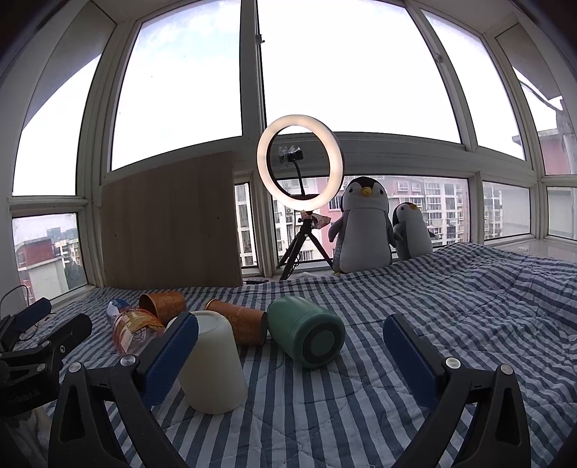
- the cream cup seen at (213,364) depth (from camera) (inches): 6.8
- more distant of the brown paper cup seen at (238,322) / the green flask seen at (306,333): brown paper cup
- estimated depth of the spot at pixel (388,138) (inches): 26.7
- depth at the spot at pixel (411,142) (inches): 25.9
- Euclidean the cream cup seen at (213,364)–the brown paper cup seen at (238,322) (inches): 4.7
